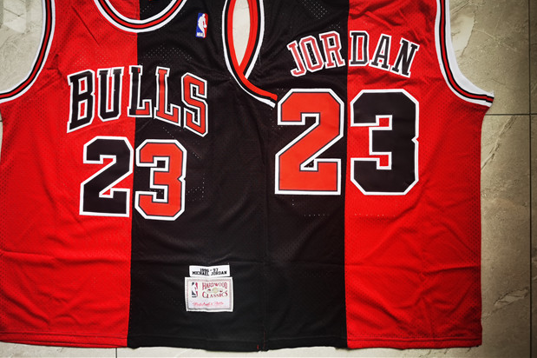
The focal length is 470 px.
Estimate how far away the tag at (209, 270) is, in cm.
90.8
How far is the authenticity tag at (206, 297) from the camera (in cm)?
90.8
